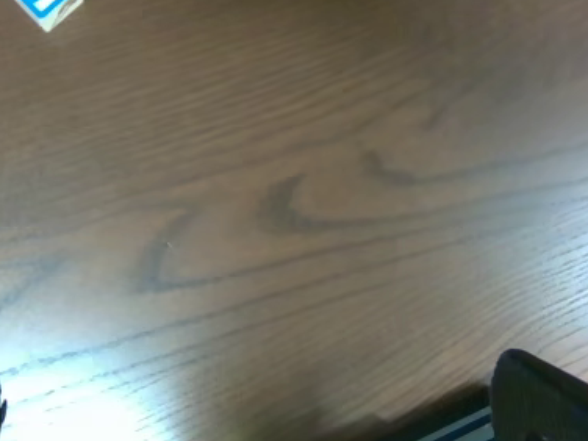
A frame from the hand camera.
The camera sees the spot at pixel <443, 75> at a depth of 372 millimetres.
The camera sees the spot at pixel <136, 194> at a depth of 308 millimetres.
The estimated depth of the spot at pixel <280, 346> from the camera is 354 millimetres.
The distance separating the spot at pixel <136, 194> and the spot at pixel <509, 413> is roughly 260 millimetres.
